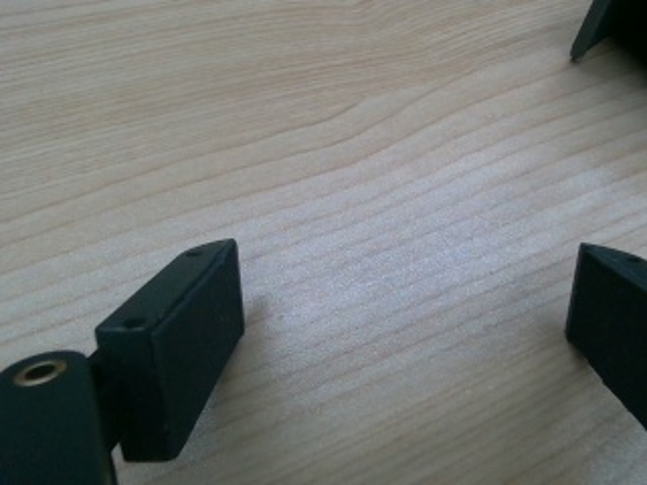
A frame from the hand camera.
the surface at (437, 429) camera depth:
4 inches
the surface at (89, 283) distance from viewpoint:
5 inches
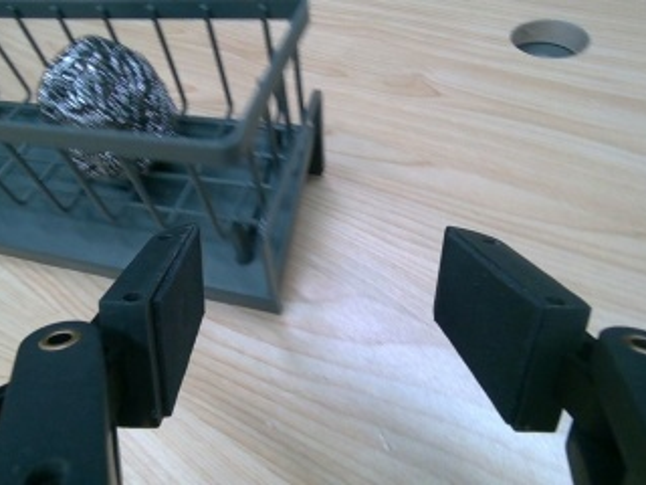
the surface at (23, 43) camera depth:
15 inches
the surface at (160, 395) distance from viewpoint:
3 inches
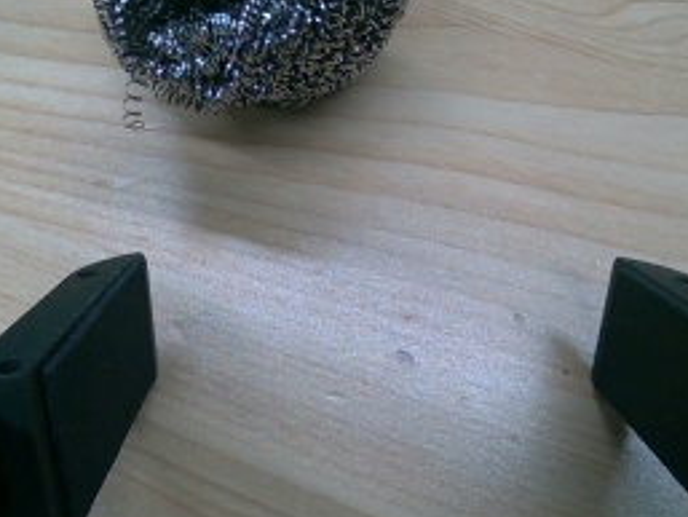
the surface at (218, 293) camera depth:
4 inches
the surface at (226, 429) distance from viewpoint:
4 inches
